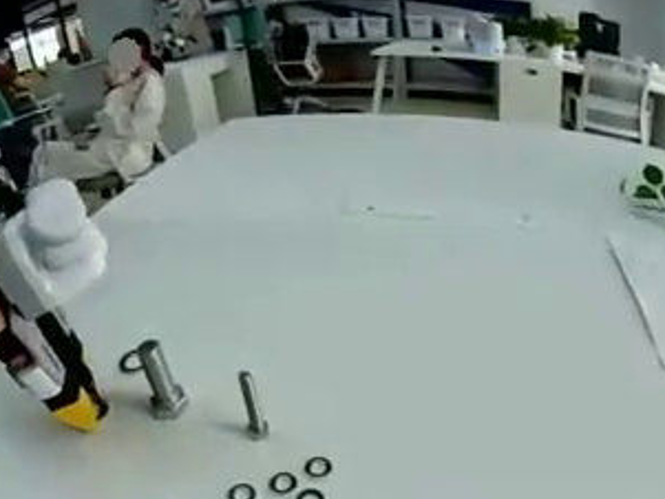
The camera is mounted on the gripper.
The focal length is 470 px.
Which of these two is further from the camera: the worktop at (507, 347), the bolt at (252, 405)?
The worktop
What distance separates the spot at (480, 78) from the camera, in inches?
177.3 inches
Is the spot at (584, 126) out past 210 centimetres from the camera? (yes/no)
Yes
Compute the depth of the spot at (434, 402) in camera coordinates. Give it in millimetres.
346 millimetres
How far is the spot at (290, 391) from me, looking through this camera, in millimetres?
365 millimetres
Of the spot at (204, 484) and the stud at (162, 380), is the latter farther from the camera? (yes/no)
Yes
